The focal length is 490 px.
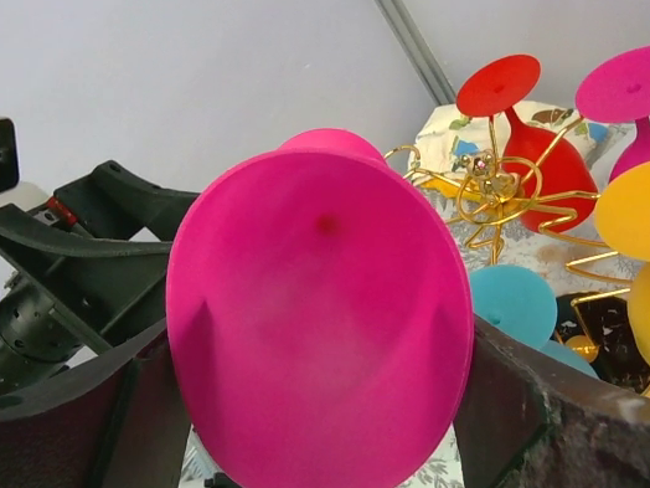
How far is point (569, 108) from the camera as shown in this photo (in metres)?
0.80

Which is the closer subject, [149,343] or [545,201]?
[149,343]

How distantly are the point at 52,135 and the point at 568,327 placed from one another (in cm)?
68.7

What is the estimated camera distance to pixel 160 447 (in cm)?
9.2

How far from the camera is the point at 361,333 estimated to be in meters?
0.14

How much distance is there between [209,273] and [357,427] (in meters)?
0.06

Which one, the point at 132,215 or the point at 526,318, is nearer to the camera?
the point at 526,318

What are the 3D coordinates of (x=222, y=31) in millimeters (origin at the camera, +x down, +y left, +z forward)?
(-314, 151, 720)

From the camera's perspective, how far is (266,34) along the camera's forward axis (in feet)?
2.48

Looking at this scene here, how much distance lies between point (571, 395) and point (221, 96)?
741 mm

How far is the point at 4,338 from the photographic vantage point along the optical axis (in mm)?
275

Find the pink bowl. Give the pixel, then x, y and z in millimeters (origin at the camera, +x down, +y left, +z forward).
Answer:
(321, 334), at (27, 1, 145)

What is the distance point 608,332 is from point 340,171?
530 mm

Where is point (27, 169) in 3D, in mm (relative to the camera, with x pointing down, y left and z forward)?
(-97, 388, 631)

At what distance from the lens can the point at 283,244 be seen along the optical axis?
142mm

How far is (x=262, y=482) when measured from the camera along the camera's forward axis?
121 millimetres

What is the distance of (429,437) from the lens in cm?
11.2

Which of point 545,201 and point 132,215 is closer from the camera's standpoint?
point 132,215
